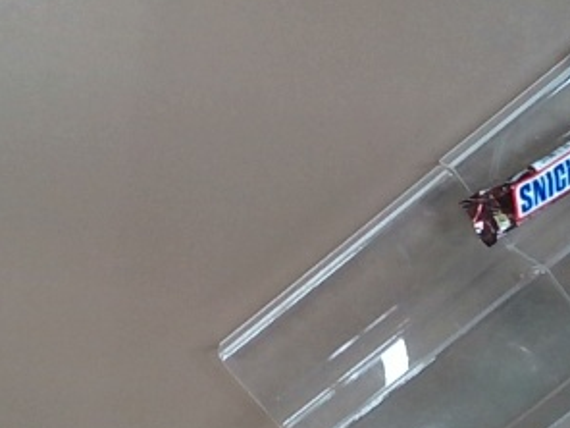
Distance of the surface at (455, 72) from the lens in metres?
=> around 0.586 m
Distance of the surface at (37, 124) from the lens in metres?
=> around 0.577 m
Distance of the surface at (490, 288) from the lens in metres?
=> around 0.604 m
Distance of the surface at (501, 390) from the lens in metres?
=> around 0.623 m
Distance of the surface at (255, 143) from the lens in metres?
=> around 0.588 m
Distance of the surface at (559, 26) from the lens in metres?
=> around 0.583 m
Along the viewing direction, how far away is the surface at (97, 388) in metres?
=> around 0.611 m
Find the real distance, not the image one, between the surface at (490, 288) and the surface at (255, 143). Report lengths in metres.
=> around 0.215 m
